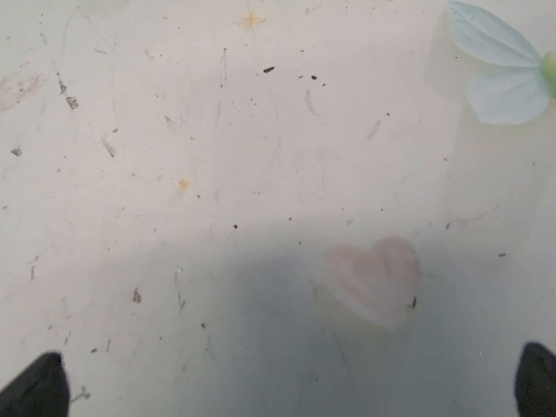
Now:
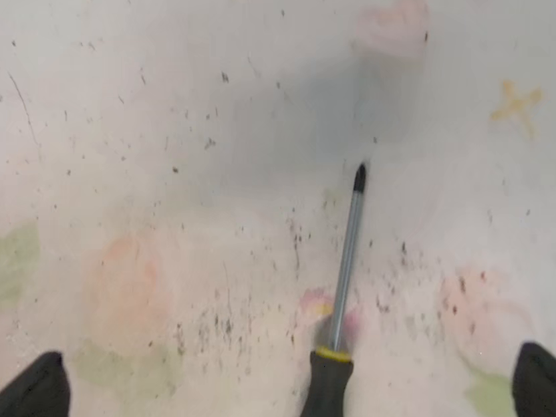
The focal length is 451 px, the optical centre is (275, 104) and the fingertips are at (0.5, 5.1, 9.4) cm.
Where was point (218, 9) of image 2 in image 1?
[158, 203]
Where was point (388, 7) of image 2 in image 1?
[369, 251]
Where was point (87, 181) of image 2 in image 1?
out of view
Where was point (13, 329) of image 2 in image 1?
out of view
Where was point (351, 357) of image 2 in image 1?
out of view
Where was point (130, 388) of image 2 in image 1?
out of view
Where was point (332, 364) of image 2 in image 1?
out of view
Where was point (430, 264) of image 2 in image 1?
out of view
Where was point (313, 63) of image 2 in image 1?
[258, 304]
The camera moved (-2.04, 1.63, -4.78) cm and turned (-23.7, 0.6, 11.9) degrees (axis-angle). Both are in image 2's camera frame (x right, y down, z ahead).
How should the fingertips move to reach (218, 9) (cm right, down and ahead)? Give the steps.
Match in image 1: (158, 203)
Lens distortion: small
Without the rotation = (158, 203) rotated by (23.7, -0.6, -11.9) degrees = (158, 38)
Shift in x = 158 - 218 = -60 px
Pixels from centre = 158 - 275 = -117 px
Depth = (focal length · move right - pixels from centre · move ahead) / shift = (451 · (-2.04) - (-117) · (-4.78)) / (-60) = (-920.04 - 559.26) / (-60) = -1479.3 / (-60) = 24.7 cm
Right of the camera ≈ -3.1 cm
Down from the camera ≈ -4.9 cm
From the fingertips = (right, down, depth) - fingertips = (-3.1, -4.9, 24.7) - (0.5, 5.1, 9.4) = (-3.6, -10.0, 15.3) cm
If I closed now, would that point be between the fingertips? no
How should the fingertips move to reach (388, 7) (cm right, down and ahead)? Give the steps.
Match in image 1: (369, 251)
Lens distortion: small, but non-square pixels can throw off triangulation
Depth by eye ≈ 23.2 cm
Right of the camera ≈ 5.8 cm
Down from the camera ≈ -4.7 cm
From the fingertips = (right, down, depth) - fingertips = (5.8, -4.7, 23.2) - (0.5, 5.1, 9.4) = (5.3, -9.8, 13.8) cm
If I closed now, would that point be between the fingertips? no
